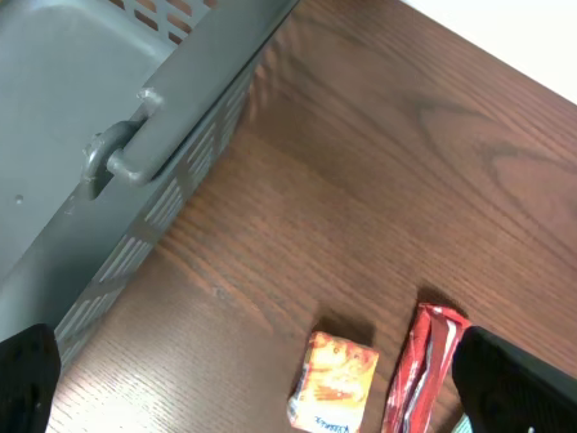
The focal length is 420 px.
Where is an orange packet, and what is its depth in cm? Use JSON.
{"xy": [325, 409], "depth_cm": 32.0}
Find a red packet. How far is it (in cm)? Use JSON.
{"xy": [439, 325], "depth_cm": 34.7}
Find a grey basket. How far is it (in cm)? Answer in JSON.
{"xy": [41, 85], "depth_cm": 34.1}
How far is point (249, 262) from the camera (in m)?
0.370
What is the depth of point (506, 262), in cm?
38.3
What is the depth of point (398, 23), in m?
0.426
